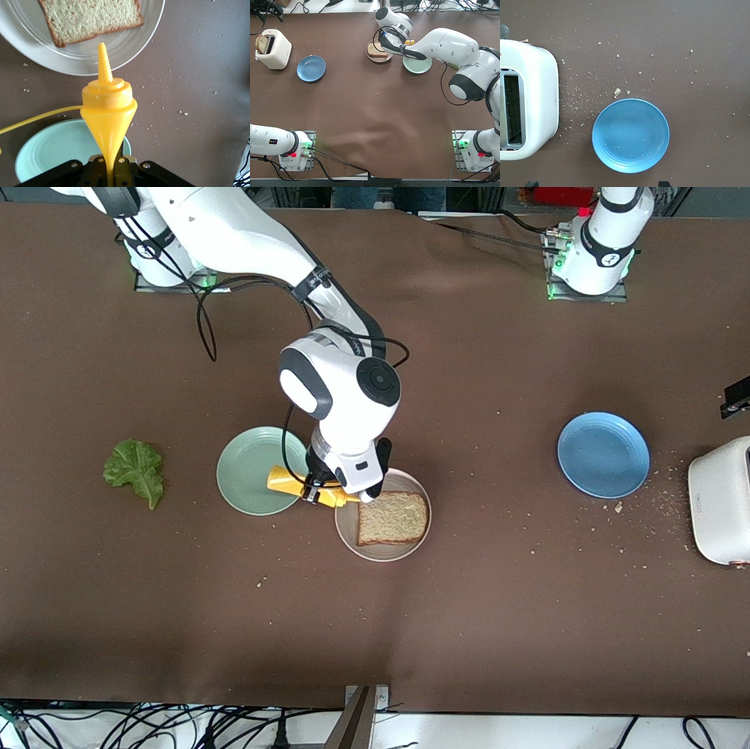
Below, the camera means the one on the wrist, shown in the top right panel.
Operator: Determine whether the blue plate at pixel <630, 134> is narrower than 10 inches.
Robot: Yes.
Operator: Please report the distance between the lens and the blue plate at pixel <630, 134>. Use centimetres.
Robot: 53.7 centimetres.
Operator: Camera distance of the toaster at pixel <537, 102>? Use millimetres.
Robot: 373 millimetres.
